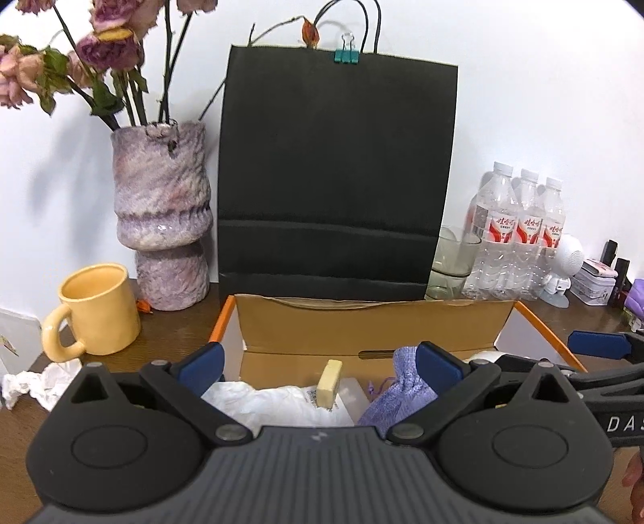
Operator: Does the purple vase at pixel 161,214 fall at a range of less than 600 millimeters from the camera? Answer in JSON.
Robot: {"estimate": true}
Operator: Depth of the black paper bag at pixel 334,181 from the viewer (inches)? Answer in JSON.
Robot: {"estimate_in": 12.2}
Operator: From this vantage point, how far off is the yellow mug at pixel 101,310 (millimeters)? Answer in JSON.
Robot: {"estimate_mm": 255}
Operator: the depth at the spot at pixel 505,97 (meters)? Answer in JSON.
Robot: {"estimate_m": 0.359}
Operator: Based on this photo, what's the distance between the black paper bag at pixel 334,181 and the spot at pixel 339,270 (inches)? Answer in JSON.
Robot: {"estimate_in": 4.0}
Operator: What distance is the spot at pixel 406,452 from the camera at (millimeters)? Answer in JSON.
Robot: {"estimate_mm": 52}
